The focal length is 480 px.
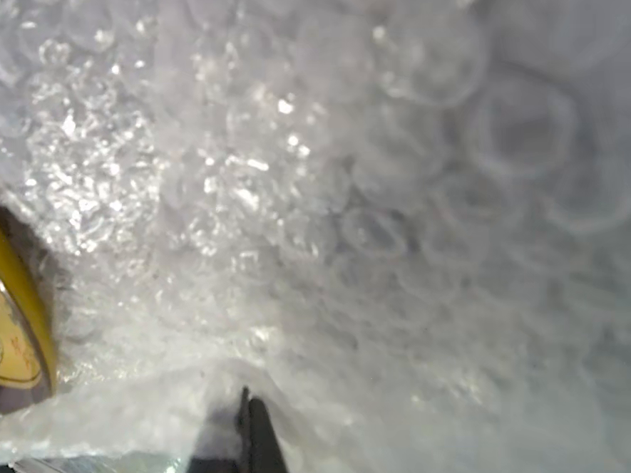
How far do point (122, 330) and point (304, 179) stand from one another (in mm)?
80

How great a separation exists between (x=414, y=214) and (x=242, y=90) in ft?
0.103

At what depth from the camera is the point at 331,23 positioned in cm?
5.9

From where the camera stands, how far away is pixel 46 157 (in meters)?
0.089

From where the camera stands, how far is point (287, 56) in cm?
6.4

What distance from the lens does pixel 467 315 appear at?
8.8cm

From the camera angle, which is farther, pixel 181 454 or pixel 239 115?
pixel 181 454

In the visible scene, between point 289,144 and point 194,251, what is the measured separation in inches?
1.37

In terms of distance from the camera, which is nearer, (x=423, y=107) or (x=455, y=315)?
(x=423, y=107)

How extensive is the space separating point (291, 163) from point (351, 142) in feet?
0.035

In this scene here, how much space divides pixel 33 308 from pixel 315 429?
79 millimetres

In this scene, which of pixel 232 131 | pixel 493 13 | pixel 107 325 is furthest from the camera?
pixel 107 325

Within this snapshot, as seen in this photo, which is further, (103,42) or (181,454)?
(181,454)

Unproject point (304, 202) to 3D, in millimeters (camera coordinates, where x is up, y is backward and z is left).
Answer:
(6, -81, 2)

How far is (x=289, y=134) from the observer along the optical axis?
0.073 meters

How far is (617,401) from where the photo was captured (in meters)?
0.091

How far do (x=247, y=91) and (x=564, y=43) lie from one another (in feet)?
0.128

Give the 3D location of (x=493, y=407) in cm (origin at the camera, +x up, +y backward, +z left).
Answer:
(-2.8, -10.1, -3.1)

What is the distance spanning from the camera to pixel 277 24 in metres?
0.061

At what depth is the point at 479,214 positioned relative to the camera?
0.242 ft

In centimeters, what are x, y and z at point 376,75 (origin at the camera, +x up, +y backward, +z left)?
(2.0, -6.3, -0.7)

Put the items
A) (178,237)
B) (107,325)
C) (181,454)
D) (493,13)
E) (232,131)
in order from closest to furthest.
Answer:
1. (493,13)
2. (232,131)
3. (178,237)
4. (107,325)
5. (181,454)

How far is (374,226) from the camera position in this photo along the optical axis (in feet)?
0.264
